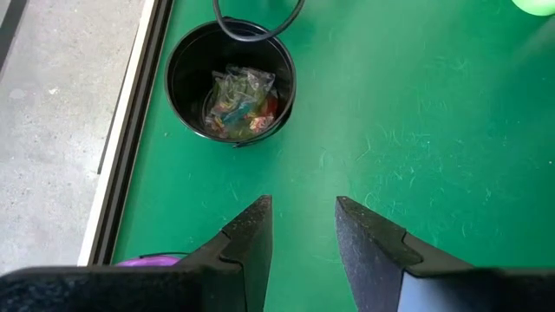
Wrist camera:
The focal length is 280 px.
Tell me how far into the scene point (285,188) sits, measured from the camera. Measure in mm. 411 millimeters.
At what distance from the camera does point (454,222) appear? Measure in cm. 41.4 centimeters.
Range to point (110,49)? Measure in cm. 128.7 centimeters.
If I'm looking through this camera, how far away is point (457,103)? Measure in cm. 44.6 centimeters.
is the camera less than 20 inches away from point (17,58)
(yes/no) No.
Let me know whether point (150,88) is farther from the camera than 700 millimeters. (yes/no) No.
